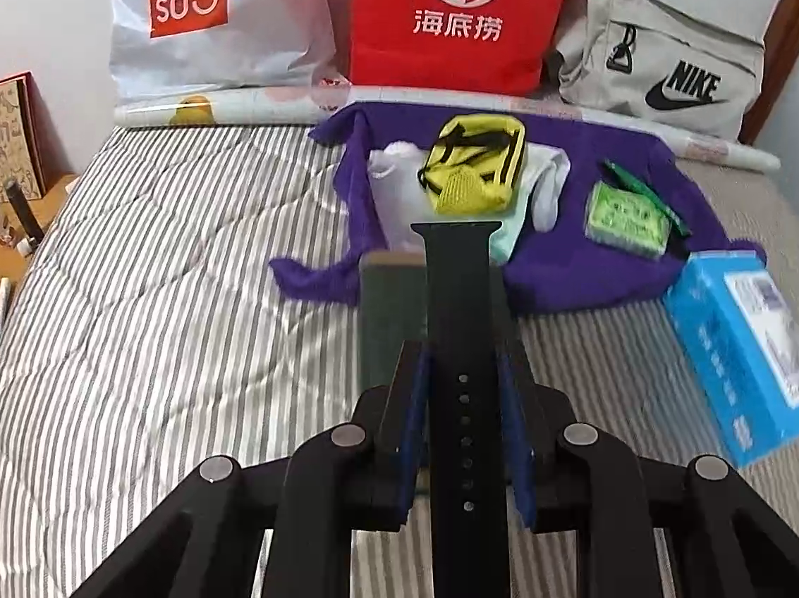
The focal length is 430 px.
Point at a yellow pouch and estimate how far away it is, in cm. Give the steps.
Pixel: (475, 170)
Endpoints: (422, 165), (522, 165)
Apparent size = 522 - 422 = 100 px
True size ≈ 7.6 cm
Distance = focal length · true size / apparent size = 430 · 7.6 / 100 = 32.7 cm
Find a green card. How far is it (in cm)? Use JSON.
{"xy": [626, 221], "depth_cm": 34.3}
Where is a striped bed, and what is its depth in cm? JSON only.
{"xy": [151, 317], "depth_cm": 23.2}
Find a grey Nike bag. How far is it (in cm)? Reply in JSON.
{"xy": [666, 63], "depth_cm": 46.1}
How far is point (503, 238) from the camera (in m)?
0.312
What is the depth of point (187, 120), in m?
0.354
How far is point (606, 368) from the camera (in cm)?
27.9
